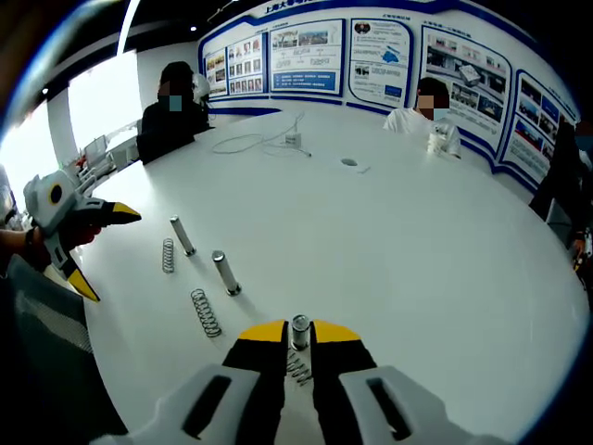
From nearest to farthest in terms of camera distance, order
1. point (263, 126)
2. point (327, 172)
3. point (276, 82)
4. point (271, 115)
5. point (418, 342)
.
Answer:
point (418, 342), point (327, 172), point (263, 126), point (271, 115), point (276, 82)

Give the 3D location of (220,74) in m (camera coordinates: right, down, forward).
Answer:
(-1.555, -3.038, 2.711)

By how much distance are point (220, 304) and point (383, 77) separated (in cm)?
223.6

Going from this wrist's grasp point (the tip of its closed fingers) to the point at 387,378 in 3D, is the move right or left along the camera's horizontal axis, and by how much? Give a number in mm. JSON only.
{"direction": "right", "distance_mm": 26}

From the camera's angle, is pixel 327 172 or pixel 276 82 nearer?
pixel 327 172

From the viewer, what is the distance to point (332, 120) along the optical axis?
838 millimetres

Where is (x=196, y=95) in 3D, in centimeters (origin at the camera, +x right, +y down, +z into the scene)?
(-117.4, -152.5, 160.4)

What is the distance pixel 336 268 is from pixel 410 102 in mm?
2059

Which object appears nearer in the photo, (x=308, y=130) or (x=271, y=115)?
(x=308, y=130)

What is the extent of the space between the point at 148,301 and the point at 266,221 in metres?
0.194

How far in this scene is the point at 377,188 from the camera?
34.9 centimetres

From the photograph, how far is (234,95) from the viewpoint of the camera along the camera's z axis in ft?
9.404

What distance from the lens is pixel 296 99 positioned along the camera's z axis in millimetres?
2229

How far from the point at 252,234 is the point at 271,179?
152 millimetres

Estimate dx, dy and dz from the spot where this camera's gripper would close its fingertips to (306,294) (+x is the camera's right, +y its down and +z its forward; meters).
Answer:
(0.002, 0.005, 0.064)

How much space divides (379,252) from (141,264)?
0.325 metres

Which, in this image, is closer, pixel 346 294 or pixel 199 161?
pixel 346 294

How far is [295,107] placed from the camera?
2320 mm

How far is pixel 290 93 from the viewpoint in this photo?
2.215 meters

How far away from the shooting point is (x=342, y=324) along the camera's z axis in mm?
166

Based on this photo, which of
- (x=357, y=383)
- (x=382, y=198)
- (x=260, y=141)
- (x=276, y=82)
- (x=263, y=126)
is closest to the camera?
(x=357, y=383)

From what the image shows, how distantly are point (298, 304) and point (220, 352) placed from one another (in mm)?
90

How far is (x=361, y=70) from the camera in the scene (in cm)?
148.9

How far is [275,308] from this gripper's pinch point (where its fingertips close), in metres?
0.061

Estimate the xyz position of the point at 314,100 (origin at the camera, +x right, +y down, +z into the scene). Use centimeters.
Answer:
(18.6, -162.7, 208.9)

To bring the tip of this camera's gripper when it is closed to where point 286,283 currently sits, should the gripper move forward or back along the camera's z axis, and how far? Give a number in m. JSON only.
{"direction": "forward", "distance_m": 0.074}

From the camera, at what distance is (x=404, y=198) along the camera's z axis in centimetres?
32.9
